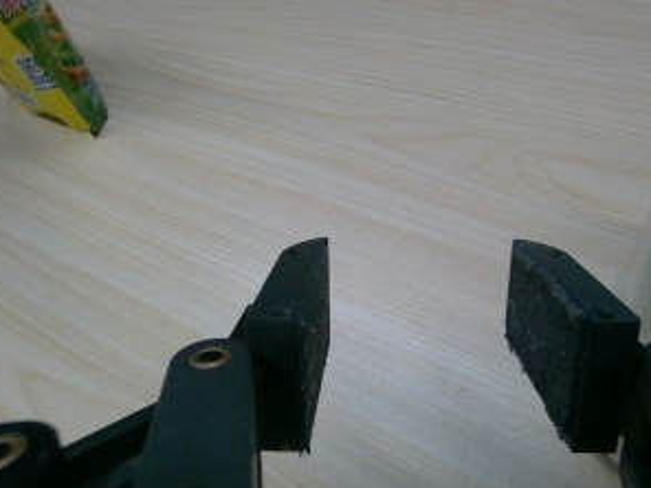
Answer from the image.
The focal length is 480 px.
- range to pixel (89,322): 19 centimeters.
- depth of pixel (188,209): 23 centimeters.
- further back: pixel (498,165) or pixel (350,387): Pixel (498,165).
